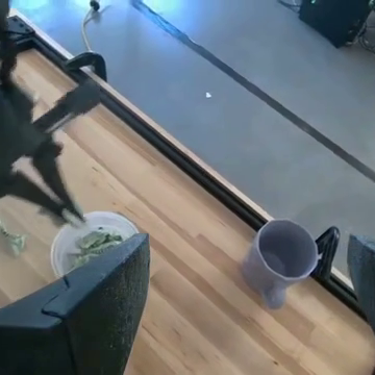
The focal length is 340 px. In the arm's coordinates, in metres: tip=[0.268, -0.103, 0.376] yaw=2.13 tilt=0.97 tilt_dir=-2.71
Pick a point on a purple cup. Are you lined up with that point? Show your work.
Purple cup: at (279, 255)
Going straight down, the gripper lands at: (172, 374)
Gap right in the image ≈ 0.146 m
Gap up in the image ≈ 0.159 m
Image right, in the arm's axes = (cos(yaw), sin(yaw)) = (cos(2.13), sin(2.13)) = (-0.531, 0.848)
Image up, in the arm's axes = (-sin(yaw), cos(yaw)) = (-0.848, -0.531)
Move = gap right × image right + gap up × image up = 0.146 × (-0.531, 0.848) + 0.159 × (-0.848, -0.531) = (-0.212, 0.039) m
Goal = tip + move = (0.268, -0.103) + (-0.212, 0.039) = (0.056, -0.064) m
Length of the move = √((-0.212)² + 0.039²) = 0.216 m
Lined up (within 0.02 m)? 0.216 ≥ 0.02, so no
